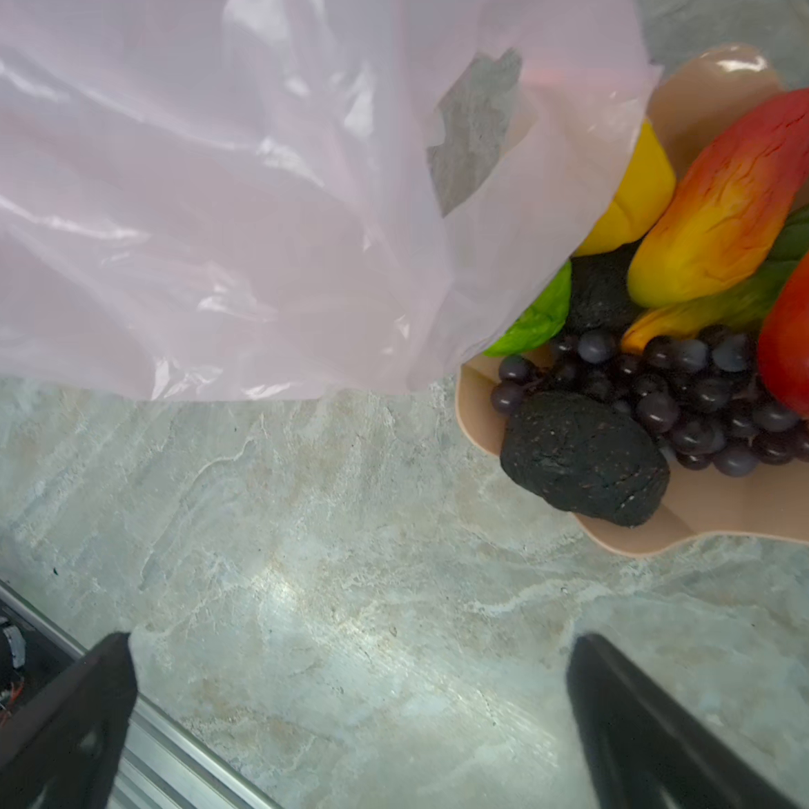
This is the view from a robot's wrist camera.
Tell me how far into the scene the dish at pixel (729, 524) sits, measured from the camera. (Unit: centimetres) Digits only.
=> 24.1
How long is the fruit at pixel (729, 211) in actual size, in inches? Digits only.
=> 4.7
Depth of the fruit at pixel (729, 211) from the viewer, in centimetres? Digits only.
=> 21.7
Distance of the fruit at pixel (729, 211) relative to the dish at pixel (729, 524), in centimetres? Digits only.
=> 14.7
